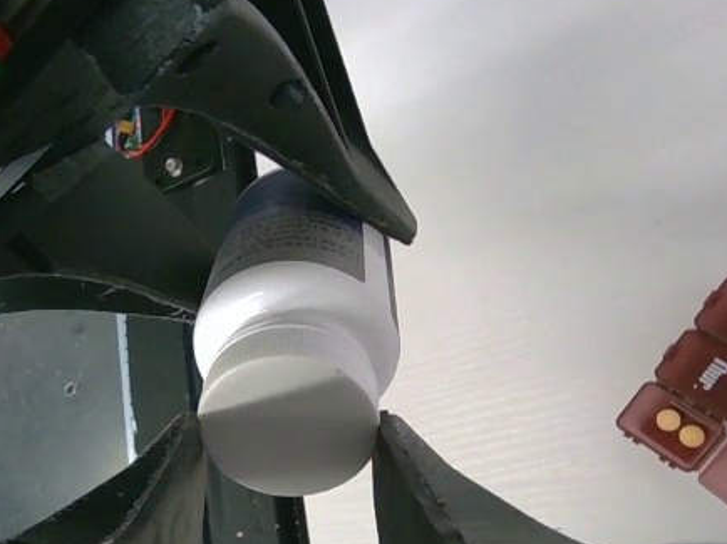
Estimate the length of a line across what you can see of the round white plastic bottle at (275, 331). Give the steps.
Actual size ≈ 4.9 cm
Edge pixels: (199, 311), (396, 365)
Size in pixels = √((396 - 199)² + (365 - 311)²) = 204 px
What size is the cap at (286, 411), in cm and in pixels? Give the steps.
Actual size ≈ 3.7 cm
Edge pixels: (200, 411), (377, 411)
Size in pixels = 377 - 200 = 177 px
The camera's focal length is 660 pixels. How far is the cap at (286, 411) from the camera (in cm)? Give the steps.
Depth = focal length · actual size / size in pixels = 660 · 3.7 / 177 = 13.8 cm
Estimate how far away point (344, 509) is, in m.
0.401
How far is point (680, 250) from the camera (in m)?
0.319
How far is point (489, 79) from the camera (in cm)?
38.2
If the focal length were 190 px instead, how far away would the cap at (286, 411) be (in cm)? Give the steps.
Depth = focal length · actual size / size in pixels = 190 · 3.7 / 177 = 4.0 cm
